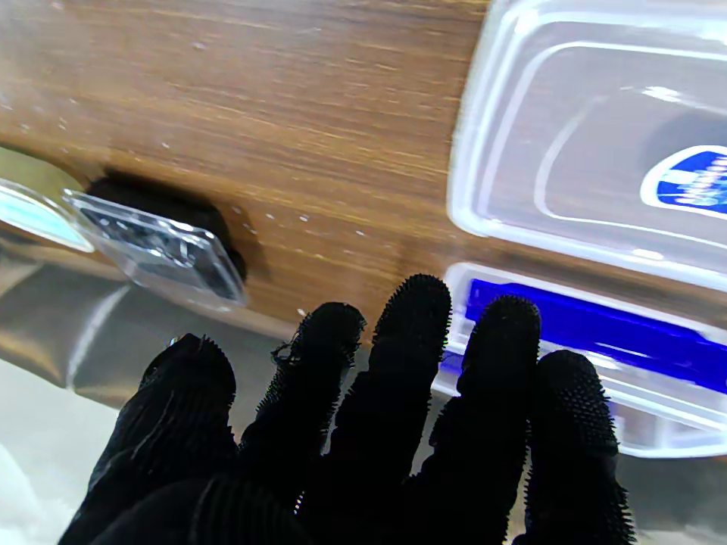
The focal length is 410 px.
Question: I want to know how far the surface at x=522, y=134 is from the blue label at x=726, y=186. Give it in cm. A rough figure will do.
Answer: About 8 cm.

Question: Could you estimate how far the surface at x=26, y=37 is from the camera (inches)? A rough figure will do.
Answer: 9 in or so.

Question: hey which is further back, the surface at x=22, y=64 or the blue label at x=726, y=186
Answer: That's the surface at x=22, y=64.

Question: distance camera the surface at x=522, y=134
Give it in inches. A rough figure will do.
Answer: Roughly 7 in.

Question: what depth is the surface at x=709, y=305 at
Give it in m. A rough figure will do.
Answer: 0.26 m, roughly.

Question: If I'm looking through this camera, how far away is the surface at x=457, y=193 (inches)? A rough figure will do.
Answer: Roughly 9 in from the viewpoint.

